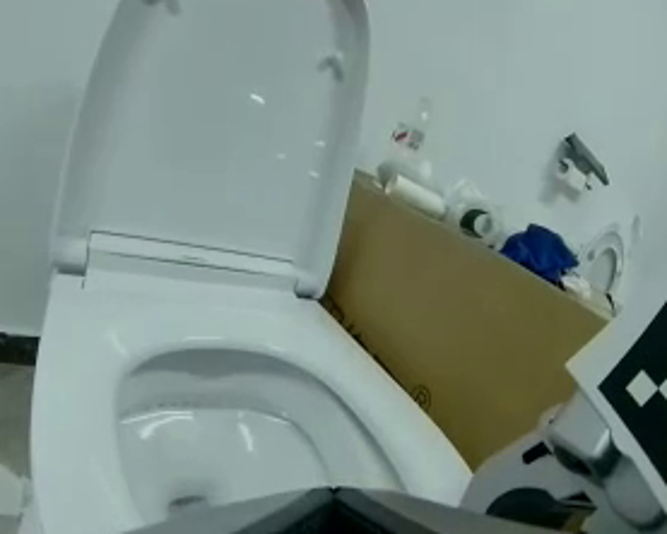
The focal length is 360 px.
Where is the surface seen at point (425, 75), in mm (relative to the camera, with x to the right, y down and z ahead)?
(219, -469, 835)

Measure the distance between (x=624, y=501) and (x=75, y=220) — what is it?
21.28 inches

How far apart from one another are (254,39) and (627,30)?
141.1 cm

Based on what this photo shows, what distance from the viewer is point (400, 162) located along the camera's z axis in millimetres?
690

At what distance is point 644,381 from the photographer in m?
0.094

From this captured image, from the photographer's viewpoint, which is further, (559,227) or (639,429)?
(559,227)

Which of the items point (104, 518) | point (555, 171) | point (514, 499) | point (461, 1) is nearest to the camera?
point (514, 499)

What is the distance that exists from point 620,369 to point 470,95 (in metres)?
0.976

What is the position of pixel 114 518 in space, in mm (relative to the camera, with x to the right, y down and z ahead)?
(-145, 160, 182)

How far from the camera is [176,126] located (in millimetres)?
446

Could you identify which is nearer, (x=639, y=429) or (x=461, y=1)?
(x=639, y=429)

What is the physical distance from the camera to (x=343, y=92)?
0.537 meters

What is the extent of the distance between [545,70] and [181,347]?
1207 mm

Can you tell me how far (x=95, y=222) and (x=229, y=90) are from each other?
24.7 centimetres

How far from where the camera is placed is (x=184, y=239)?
1.595ft

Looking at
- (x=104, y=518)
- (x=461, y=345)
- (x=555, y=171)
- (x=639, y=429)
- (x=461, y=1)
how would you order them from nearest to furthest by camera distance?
(x=639, y=429) → (x=104, y=518) → (x=461, y=345) → (x=461, y=1) → (x=555, y=171)

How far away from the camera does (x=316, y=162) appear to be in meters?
0.553

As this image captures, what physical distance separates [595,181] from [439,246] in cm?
126.7

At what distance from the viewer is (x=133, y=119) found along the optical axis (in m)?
0.414

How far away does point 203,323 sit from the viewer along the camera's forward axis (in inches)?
16.36

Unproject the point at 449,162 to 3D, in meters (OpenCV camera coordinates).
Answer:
(0.313, -0.291, 0.967)

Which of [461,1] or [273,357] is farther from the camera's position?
[461,1]

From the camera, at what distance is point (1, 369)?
675mm
